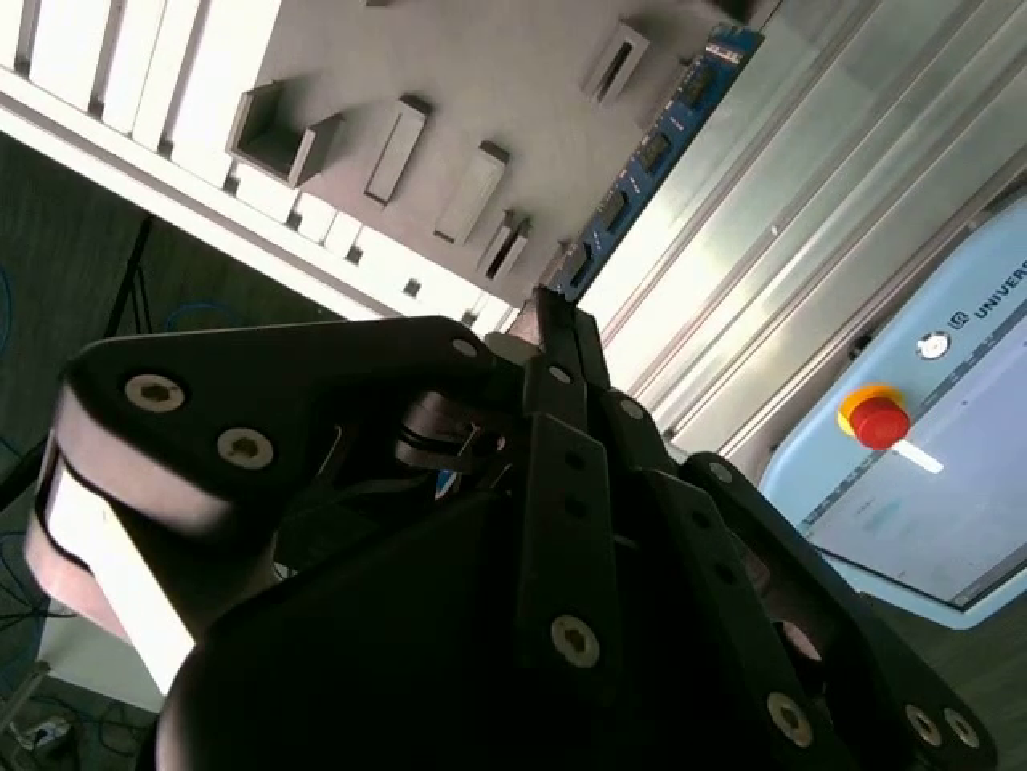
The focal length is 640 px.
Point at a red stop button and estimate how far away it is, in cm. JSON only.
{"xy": [880, 418], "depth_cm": 35.0}
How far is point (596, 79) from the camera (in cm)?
29.8
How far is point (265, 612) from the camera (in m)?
0.062
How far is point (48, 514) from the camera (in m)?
0.083
